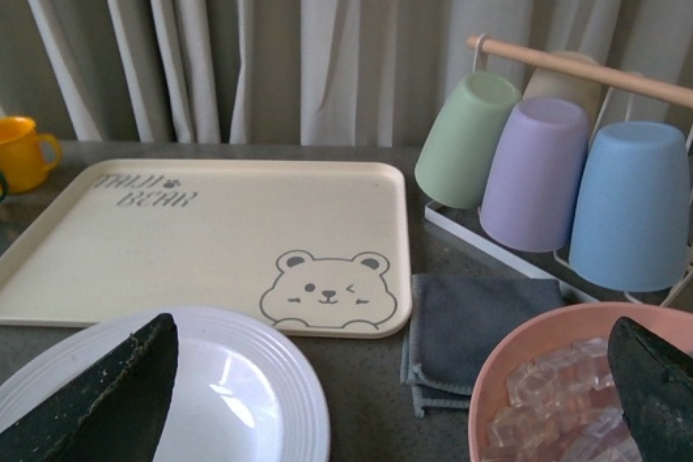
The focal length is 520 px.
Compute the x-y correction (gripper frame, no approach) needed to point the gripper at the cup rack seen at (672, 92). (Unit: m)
Right 0.236 m, down 0.047 m

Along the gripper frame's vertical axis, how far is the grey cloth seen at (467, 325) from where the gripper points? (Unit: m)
Down 0.205 m

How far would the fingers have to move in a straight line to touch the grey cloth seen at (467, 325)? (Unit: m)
0.318 m

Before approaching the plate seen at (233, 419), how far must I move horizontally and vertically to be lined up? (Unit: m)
Left 0.085 m, down 0.217 m

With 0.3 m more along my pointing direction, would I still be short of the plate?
No

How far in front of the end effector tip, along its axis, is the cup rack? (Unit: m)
0.313 m

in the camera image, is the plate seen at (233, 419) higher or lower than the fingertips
Lower

